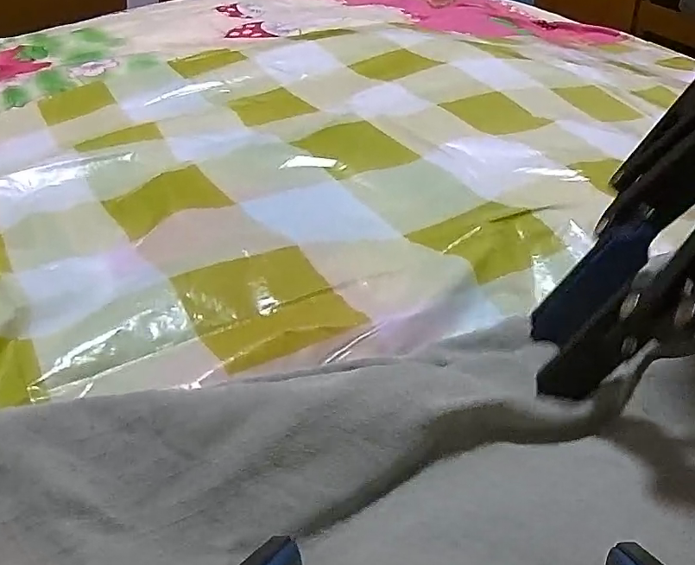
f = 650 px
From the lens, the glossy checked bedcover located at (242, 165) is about three hundred forty-seven millimetres away.
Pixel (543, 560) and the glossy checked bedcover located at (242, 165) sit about two hundred sixty-five millimetres from each other.
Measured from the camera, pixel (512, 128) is three hundred ninety-three millimetres away.
